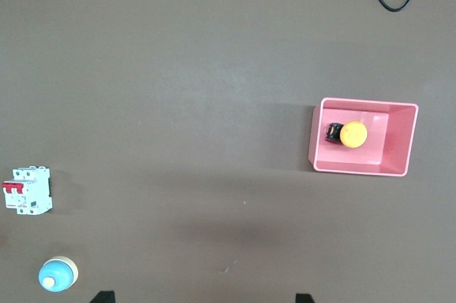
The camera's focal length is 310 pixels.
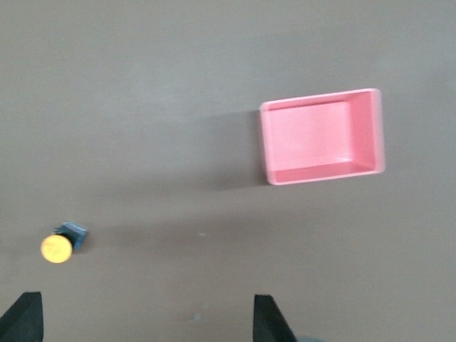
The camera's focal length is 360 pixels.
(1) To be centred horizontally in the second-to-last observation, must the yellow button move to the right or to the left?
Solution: Left
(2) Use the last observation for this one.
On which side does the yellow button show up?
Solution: Left
